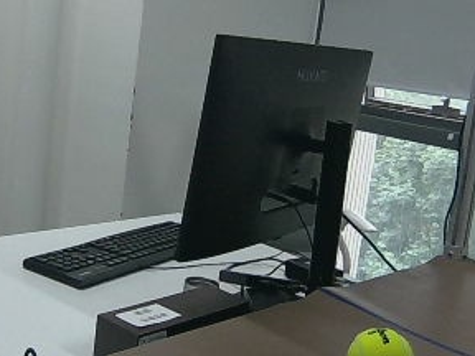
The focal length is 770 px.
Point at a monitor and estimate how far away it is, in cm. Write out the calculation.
Position in the image: (282, 103)
Opposite edges: (258, 241), (292, 43)
Apparent span = √((292 − 258)² + (241 − 43)²) = 201 px
Actual span ≈ 31.3 cm
Depth = focal length × actual span / apparent span = 770 × 31.3 / 201 = 119.9 cm
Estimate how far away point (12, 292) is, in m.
1.225
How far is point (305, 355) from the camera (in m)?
0.875
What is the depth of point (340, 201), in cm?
119.3
